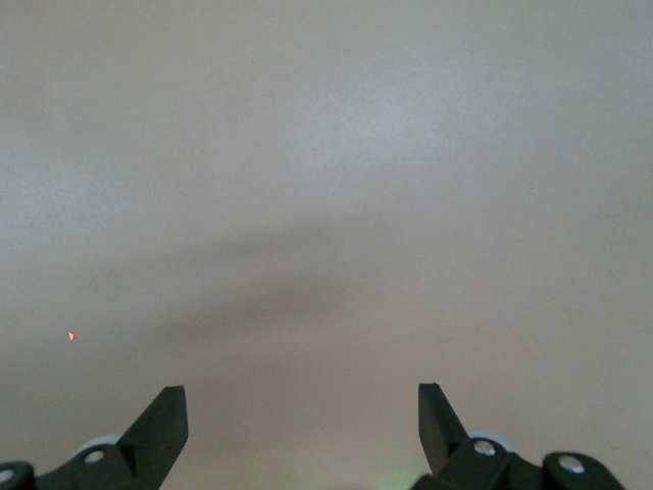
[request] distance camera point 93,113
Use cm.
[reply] 57.4 cm
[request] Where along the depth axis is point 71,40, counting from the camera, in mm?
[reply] 554 mm
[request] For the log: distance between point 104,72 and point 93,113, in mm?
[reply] 61 mm
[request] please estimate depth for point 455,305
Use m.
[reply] 0.631 m
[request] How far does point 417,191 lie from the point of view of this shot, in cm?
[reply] 59.7 cm
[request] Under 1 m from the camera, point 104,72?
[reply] Yes
